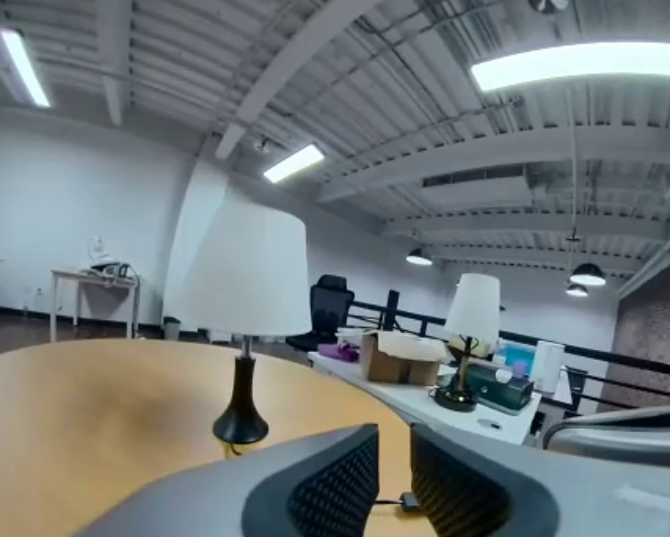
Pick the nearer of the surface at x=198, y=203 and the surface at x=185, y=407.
the surface at x=185, y=407
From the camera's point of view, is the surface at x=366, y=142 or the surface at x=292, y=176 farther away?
the surface at x=292, y=176
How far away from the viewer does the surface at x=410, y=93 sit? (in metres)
1.95 meters
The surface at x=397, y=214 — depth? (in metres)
5.01 meters
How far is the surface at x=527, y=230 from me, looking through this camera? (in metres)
2.96 meters
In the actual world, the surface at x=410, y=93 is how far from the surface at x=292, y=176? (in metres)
2.71 meters
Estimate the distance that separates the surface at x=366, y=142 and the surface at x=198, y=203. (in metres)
2.46 meters
